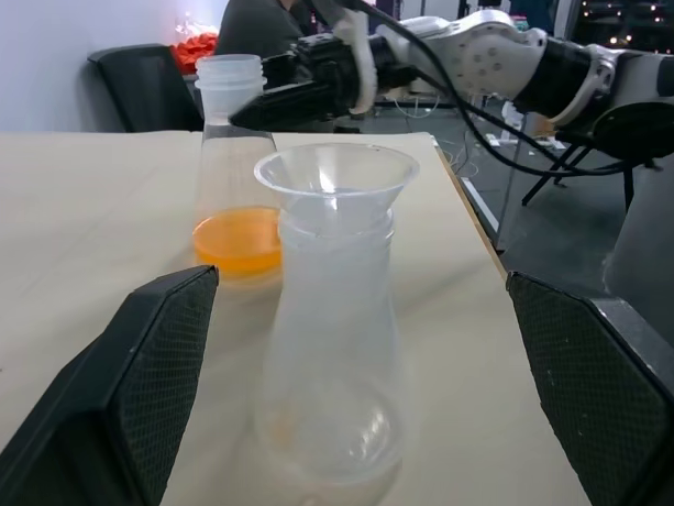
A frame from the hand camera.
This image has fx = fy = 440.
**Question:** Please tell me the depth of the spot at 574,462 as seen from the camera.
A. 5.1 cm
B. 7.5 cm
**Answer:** B

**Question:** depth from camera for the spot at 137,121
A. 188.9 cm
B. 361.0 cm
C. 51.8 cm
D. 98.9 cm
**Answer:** D

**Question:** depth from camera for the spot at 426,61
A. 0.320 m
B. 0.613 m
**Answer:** A

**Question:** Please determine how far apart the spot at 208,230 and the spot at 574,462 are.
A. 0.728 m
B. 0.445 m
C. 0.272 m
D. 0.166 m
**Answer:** C

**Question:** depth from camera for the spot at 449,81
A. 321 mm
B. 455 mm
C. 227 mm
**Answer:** A

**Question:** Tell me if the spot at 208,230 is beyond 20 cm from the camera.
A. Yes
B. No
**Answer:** A

